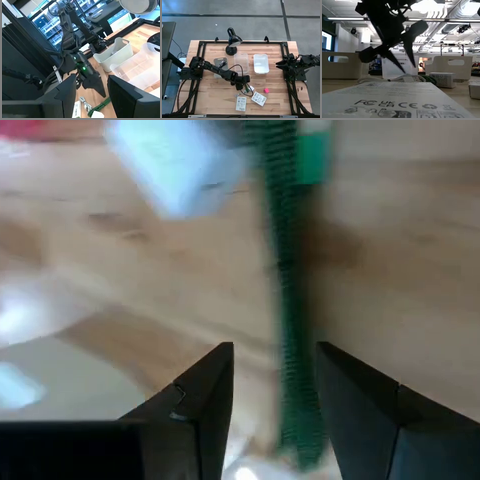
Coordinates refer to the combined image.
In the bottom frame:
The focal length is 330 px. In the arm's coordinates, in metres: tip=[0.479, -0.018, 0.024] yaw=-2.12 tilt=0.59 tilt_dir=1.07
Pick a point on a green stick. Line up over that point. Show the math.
Green stick: pixel (285, 310)
Spot straight below the gripper: (321, 323)
Gap right in the picture ≈ -0.013 m
Gap up in the picture ≈ 0.005 m
Picture right, in the arm's axes = (cos(yaw), sin(yaw)) = (cos(-2.12), sin(-2.12)) = (-0.522, -0.853)
Picture up, in the arm's axes = (-sin(yaw), cos(yaw)) = (0.853, -0.522)
Move = gap right · picture right + gap up · picture up = -0.013 · (-0.522, -0.853) + 0.005 · (0.853, -0.522) = (0.011, 0.008) m
Goal = tip + move = (0.479, -0.018) + (0.011, 0.008) = (0.490, -0.010) m
Length of the move = √(0.011² + 0.008²) = 0.014 m
Lined up to begin with (within 0.02 m)? 0.014 < 0.02, so yes
